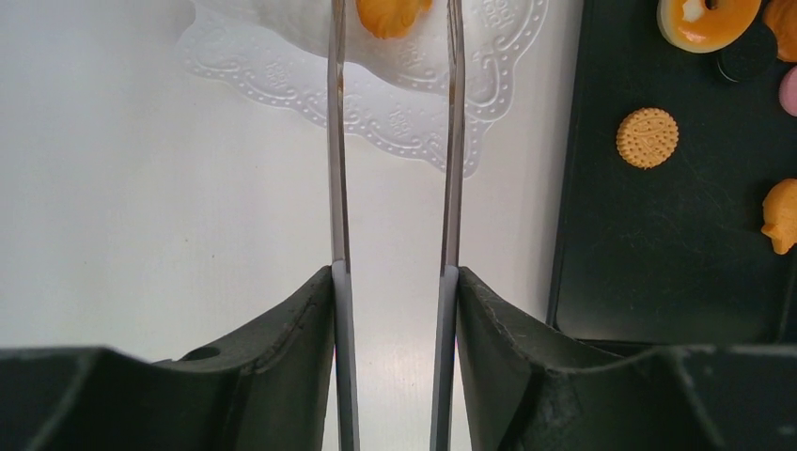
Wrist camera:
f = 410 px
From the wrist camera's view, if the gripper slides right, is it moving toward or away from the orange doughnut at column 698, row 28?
toward
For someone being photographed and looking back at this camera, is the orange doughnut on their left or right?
left
